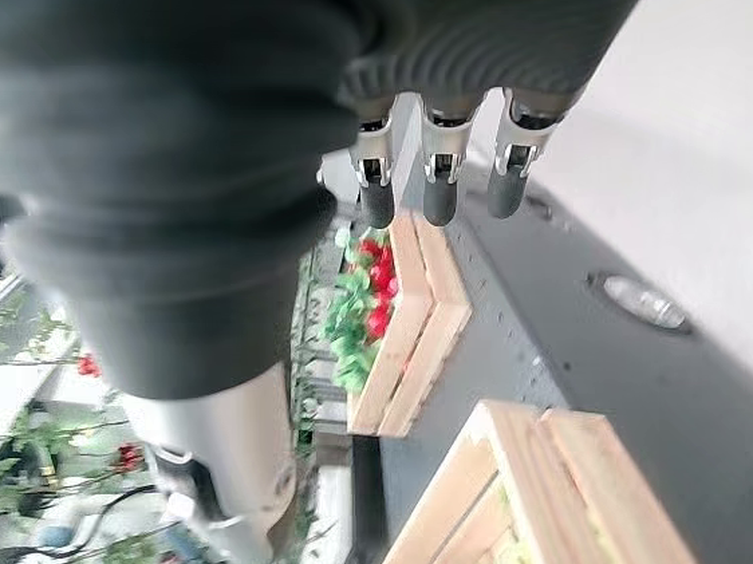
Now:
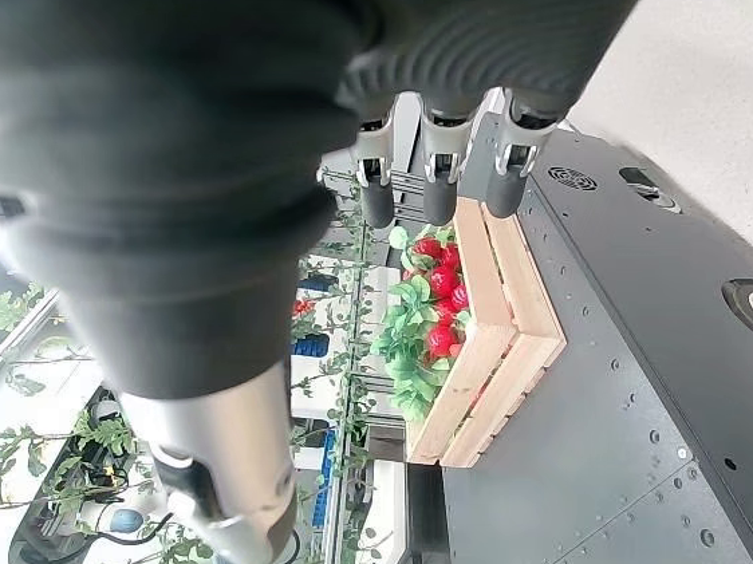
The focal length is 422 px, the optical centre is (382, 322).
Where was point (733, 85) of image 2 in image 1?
[605, 130]
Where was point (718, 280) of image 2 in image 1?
[586, 269]
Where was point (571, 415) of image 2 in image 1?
[474, 364]
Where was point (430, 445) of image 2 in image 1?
[369, 411]
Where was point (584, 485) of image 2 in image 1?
hidden
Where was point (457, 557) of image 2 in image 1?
[392, 521]
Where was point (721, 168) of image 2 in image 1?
[597, 193]
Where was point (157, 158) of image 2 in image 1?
on the gripper
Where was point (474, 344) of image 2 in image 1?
[402, 312]
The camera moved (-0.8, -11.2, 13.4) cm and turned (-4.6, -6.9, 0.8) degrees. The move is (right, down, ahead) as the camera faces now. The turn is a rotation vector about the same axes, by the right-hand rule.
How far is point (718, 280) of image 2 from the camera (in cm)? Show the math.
Same point in image 1: (586, 269)
Lens distortion: small
Corrected for the turn = (586, 269) rotated by (4.6, 6.9, -0.8) degrees = (655, 226)
Parallax in x = 655 - 718 = -63 px
Pixels from centre = 655 - 382 = 273 px
Depth = (focal length · move right - pixels from centre · move ahead) / parallax = (422 · (-0.8) - 273 · 13.4) / (-63) = (-337.6 - 3658.2) / (-63) = -3995.8 / (-63) = 63.4 cm
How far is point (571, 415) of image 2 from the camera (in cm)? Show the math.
Same point in image 1: (474, 364)
Lens distortion: small
Corrected for the turn = (474, 364) rotated by (4.6, 6.9, -0.8) degrees = (529, 329)
Parallax in y = 329 - 415 = -86 px
Pixels from centre = 329 - 322 = 7 px
Depth = (focal length · move down - pixels from centre · move ahead) / parallax = (422 · (-11.2) - 7 · 13.4) / (-86) = (-4726.4 - 93.8) / (-86) = -4820.2 / (-86) = 56.0 cm
